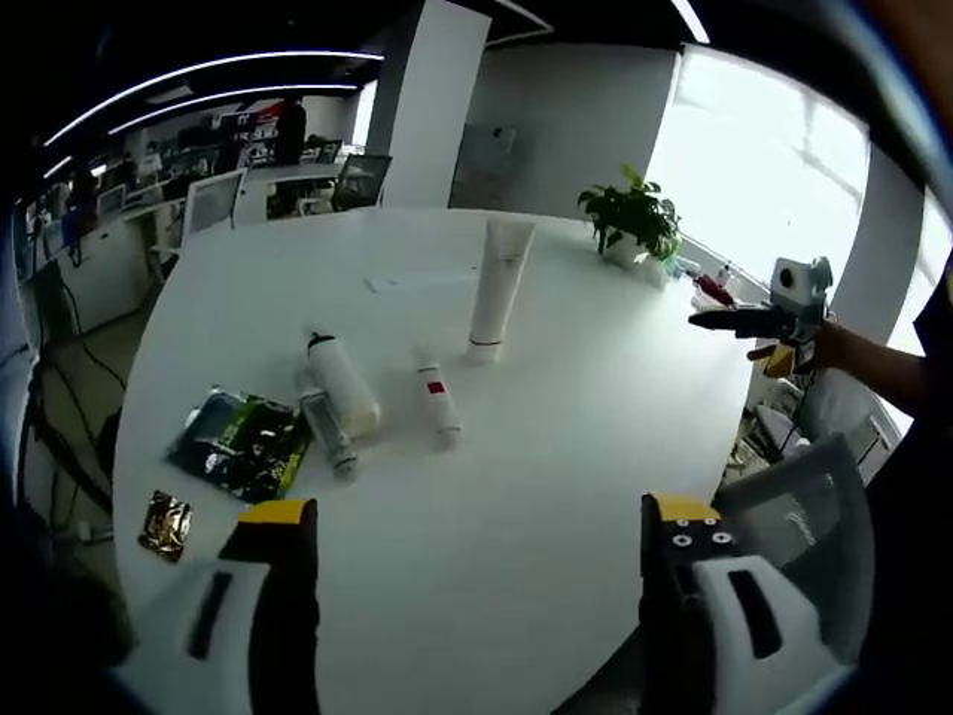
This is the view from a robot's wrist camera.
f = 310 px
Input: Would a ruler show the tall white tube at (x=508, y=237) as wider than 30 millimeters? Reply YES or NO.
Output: YES
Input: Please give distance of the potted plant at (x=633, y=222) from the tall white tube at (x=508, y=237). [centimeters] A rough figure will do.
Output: 83
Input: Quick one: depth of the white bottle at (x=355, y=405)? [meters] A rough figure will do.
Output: 0.27
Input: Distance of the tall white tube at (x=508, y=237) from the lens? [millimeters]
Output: 318
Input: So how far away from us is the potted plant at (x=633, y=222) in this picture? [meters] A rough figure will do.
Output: 0.90
